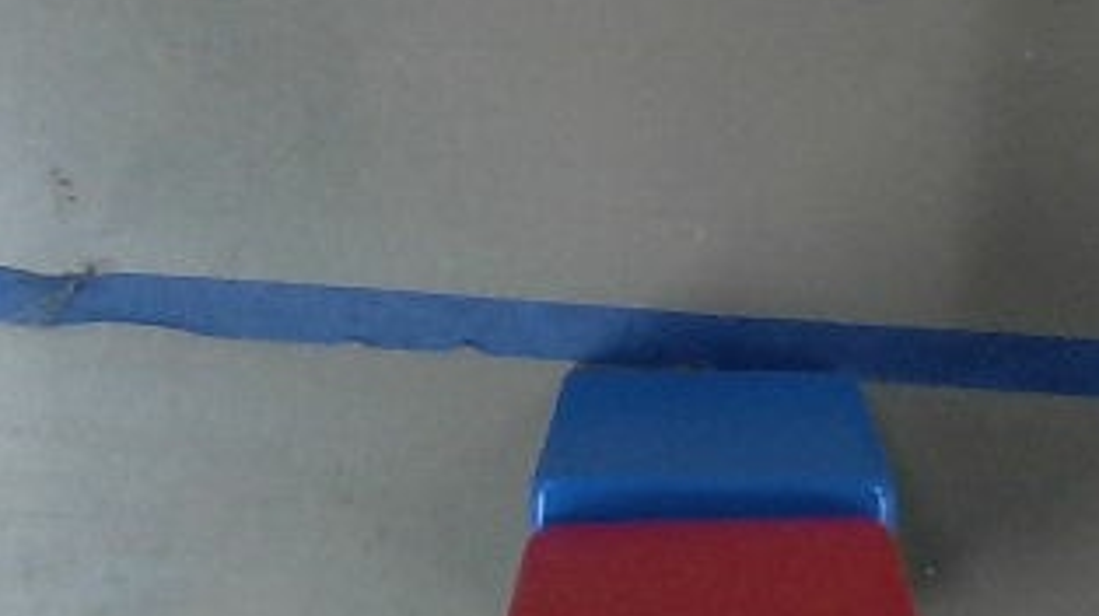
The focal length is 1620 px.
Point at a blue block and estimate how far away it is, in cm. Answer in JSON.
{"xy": [649, 442], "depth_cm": 23.0}
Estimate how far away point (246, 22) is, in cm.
25.3
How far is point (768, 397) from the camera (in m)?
0.251
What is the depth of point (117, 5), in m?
0.253
